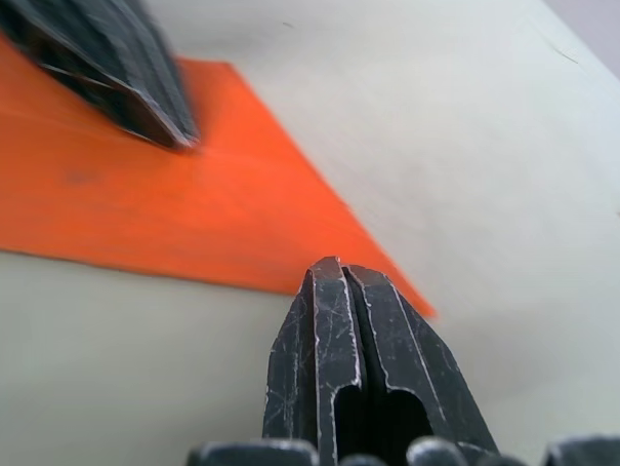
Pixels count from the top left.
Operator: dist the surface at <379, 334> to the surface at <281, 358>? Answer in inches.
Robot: 0.6 inches
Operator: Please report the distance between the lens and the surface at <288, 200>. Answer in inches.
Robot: 4.6 inches
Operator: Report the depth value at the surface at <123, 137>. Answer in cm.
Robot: 11.4 centimeters
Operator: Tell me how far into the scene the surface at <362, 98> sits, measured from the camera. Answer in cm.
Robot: 15.2 centimeters
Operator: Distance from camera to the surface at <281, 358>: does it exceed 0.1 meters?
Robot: Nope
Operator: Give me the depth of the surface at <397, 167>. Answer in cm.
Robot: 14.0 centimeters
